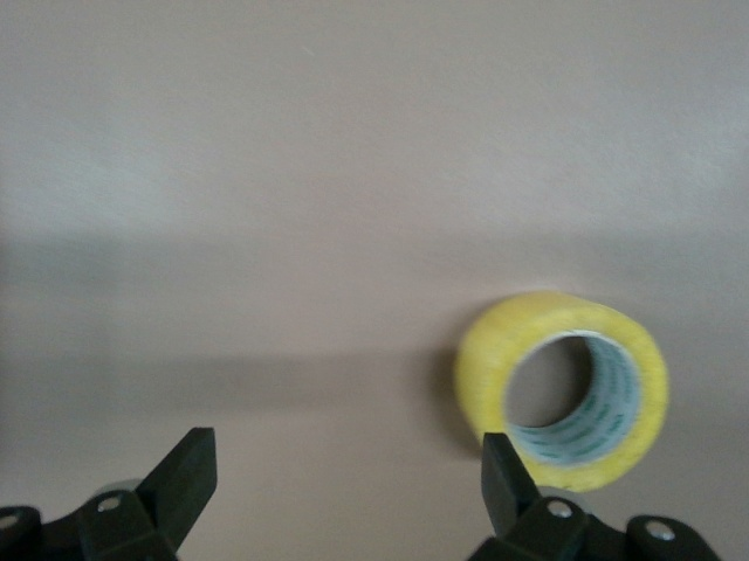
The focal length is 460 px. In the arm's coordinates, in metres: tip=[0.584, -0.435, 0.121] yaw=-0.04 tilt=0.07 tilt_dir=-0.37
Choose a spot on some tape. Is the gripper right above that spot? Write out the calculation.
Tape: pixel (526, 321)
Going straight down, the gripper lands at: (349, 362)
Gap right in the picture ~ 0.094 m
Gap up in the picture ~ 0.034 m
Picture right, in the arm's axes = (cos(yaw), sin(yaw)) = (cos(-0.04), sin(-0.04)) = (0.999, -0.040)
Picture up, in the arm's axes = (-sin(yaw), cos(yaw)) = (0.040, 0.999)
Move = gap right * picture right + gap up * picture up = 0.094 * (0.999, -0.040) + 0.034 * (0.040, 0.999) = (0.095, 0.030) m
Goal = tip + move = (0.584, -0.435) + (0.095, 0.030) = (0.679, -0.405) m
Distance to move = sqrt(0.095**2 + 0.030**2) = 0.100 m
Lined up (within 0.02 m)? 0.100 >= 0.02, so no
